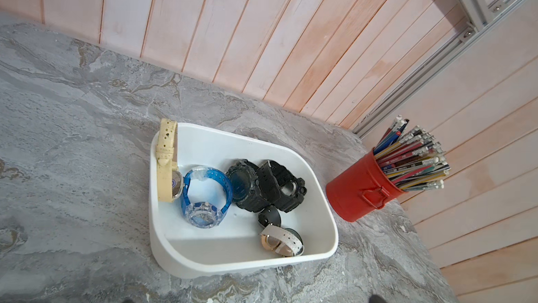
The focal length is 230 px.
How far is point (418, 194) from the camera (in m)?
0.656
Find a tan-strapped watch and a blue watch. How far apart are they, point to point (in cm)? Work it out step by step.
Tan-strapped watch: pixel (170, 178), depth ~ 22.7 cm
Blue watch: pixel (201, 214), depth ~ 25.5 cm
Offset across the image ~ 4.5 cm
Depth offset = 25.5 - 22.7 = 2.8 cm
Straight-line distance = sqrt(offset across the image**2 + depth offset**2) = sqrt(4.5**2 + 2.8**2) = 5.3 cm
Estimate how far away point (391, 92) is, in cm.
68.6
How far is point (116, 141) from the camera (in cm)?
28.4
